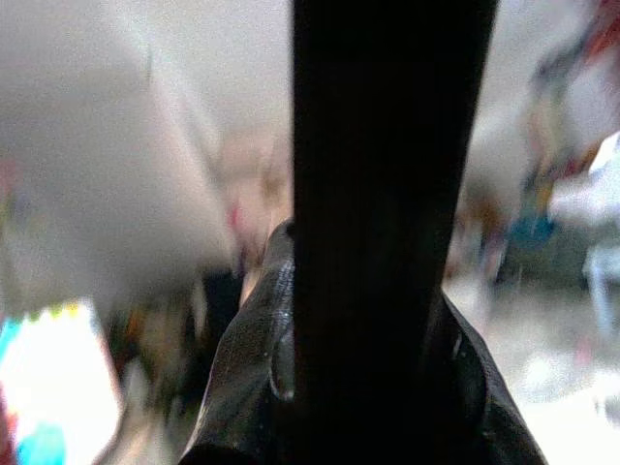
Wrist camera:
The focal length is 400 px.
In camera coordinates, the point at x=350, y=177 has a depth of 54 mm.
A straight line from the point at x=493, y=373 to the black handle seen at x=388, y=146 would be 40 mm long.
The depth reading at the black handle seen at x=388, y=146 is 53 mm.
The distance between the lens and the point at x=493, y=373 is 62 mm.
